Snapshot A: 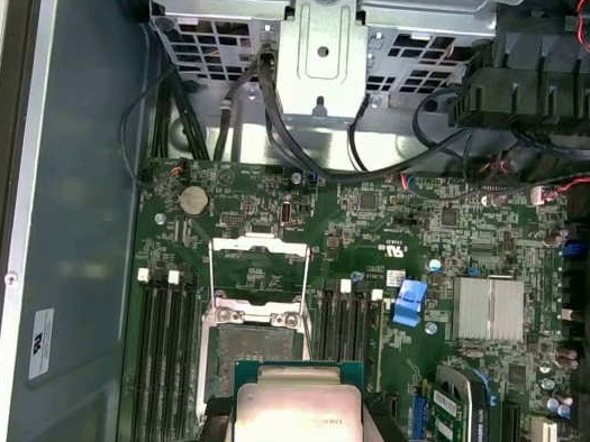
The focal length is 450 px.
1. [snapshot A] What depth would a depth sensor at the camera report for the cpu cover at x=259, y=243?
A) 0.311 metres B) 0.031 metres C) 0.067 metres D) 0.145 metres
A
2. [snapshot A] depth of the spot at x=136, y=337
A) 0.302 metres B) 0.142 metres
A
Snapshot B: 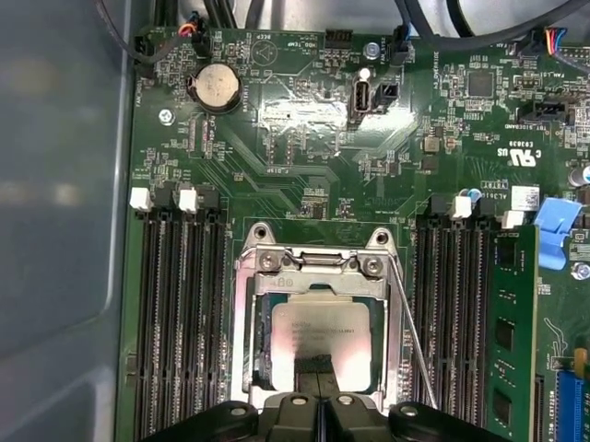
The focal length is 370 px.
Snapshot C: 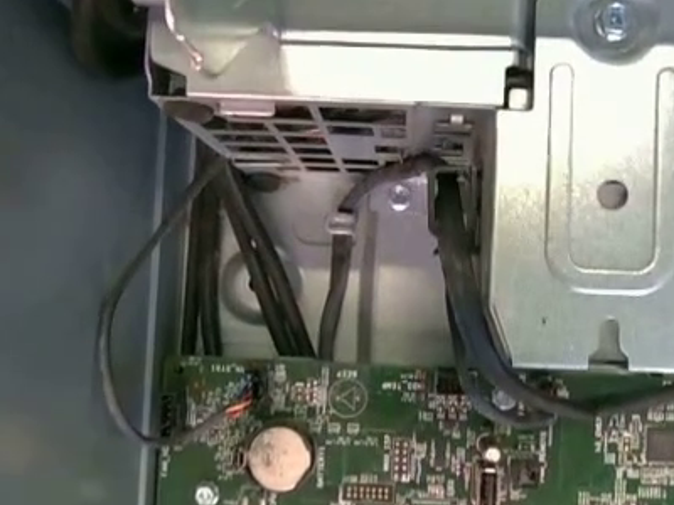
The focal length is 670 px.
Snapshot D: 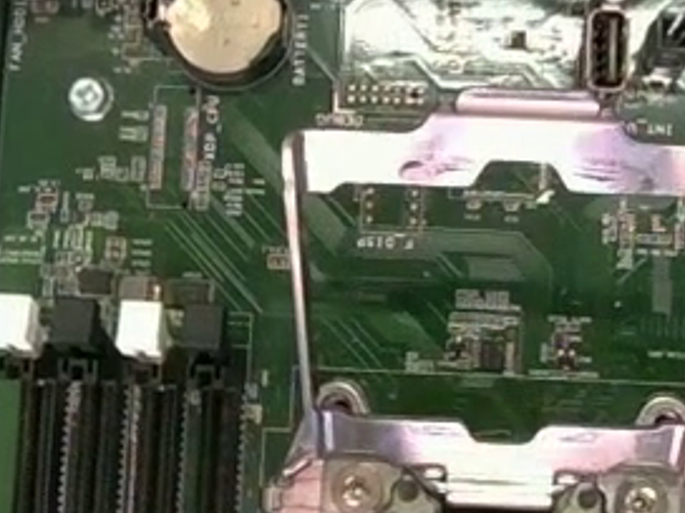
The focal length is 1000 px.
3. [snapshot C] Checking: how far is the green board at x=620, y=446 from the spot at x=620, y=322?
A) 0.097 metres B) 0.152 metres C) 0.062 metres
A
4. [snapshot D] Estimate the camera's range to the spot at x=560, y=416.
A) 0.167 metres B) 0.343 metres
A
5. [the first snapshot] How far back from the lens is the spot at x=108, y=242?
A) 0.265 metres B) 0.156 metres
A
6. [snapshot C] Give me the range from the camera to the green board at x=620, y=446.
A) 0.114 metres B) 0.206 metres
B
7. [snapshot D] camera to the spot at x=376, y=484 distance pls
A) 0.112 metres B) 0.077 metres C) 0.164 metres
C
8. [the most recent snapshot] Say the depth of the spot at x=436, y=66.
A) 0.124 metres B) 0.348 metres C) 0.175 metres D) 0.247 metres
C
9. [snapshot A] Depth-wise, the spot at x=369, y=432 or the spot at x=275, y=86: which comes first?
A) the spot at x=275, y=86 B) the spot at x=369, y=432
B
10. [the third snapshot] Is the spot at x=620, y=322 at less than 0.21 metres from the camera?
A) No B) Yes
B
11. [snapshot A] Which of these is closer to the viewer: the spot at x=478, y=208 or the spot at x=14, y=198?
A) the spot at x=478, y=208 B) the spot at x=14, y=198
B
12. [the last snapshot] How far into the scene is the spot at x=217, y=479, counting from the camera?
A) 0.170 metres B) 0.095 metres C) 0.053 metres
A
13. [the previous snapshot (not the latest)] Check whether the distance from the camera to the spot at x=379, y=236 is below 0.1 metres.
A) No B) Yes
A
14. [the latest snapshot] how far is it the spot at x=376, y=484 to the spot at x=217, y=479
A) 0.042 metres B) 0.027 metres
B
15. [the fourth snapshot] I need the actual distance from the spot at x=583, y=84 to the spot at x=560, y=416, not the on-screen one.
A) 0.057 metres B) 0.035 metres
A
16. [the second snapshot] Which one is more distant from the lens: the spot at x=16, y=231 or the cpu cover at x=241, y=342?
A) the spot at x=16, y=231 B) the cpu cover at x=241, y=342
B
